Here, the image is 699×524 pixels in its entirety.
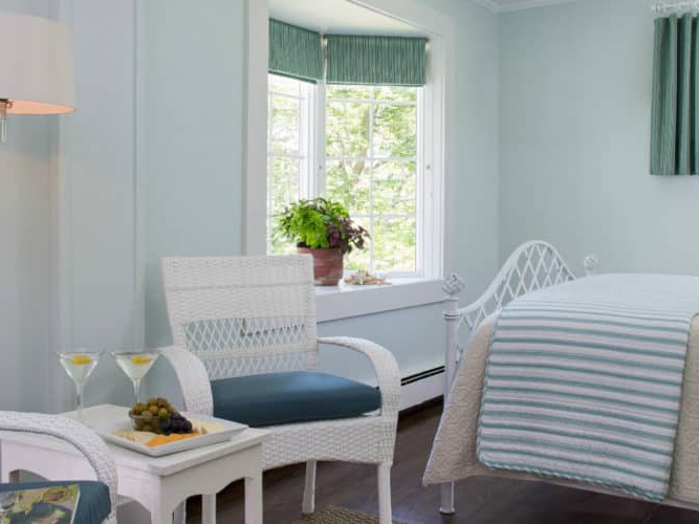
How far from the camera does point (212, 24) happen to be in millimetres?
2878

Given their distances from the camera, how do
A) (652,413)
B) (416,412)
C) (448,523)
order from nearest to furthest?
1. (652,413)
2. (448,523)
3. (416,412)

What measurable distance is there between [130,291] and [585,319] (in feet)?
4.52

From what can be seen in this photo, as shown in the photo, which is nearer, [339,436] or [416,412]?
[339,436]

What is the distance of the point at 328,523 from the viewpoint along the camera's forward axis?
2552mm

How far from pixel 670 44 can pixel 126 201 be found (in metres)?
3.04

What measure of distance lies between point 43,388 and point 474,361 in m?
1.26

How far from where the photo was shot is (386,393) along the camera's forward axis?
7.79 feet

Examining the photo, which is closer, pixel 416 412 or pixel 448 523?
pixel 448 523

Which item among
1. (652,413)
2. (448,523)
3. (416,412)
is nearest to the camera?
(652,413)

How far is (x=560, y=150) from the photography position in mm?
4705

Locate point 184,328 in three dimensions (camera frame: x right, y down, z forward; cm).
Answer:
(-52, 21, 257)

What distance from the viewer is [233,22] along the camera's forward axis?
2965 mm

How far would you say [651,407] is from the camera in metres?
2.11

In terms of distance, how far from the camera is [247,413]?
2.14m

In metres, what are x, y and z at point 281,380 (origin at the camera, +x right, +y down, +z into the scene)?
(-0.20, 0.35, 2.36)

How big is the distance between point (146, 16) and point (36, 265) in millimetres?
892

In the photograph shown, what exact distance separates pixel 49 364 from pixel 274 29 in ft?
6.99

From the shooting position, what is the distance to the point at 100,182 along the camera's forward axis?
7.90ft

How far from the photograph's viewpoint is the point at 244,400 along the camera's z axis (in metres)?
2.15

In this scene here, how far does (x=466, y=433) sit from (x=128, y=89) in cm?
146

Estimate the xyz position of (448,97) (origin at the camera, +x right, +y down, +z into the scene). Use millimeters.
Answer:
(532, -886, 4371)

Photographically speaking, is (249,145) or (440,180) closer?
(249,145)
